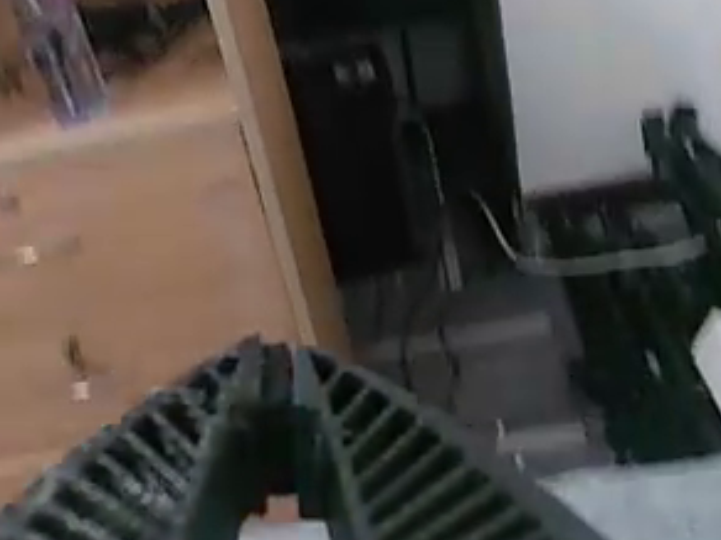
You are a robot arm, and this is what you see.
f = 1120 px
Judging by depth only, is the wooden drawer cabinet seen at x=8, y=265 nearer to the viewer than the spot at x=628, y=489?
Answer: no
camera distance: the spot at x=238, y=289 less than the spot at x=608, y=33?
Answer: yes
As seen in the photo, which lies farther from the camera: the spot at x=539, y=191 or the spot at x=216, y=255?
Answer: the spot at x=539, y=191
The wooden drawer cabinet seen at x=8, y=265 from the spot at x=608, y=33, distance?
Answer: about 73.8cm
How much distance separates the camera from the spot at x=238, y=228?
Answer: about 100.3cm
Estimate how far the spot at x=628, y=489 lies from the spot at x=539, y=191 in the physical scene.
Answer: about 100.8cm
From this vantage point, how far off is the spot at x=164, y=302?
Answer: about 105.5cm
